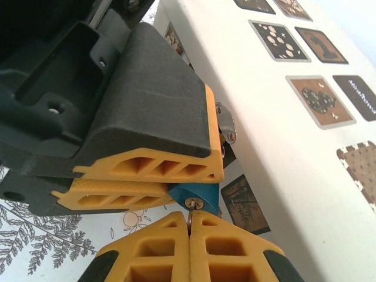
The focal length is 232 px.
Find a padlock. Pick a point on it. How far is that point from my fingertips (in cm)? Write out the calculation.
Where the fingertips would meet: at (190, 224), depth ≈ 9.4 cm
Padlock: at (203, 192), depth ≈ 9.6 cm
Ahead = object depth - fingertip depth = 9.6 - 9.4 = 0.2 cm
Right of the fingertips ≈ 0.5 cm
Down from the fingertips ≈ -1.2 cm
Straight-line distance = √(ahead² + right² + down²) = √(0.2² + 0.5² + (-1.2)²) = 1.3 cm
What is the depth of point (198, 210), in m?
0.092
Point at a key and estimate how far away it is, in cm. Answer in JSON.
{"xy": [191, 206], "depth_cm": 9.9}
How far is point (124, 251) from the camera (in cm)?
6.4
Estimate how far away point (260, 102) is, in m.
0.118
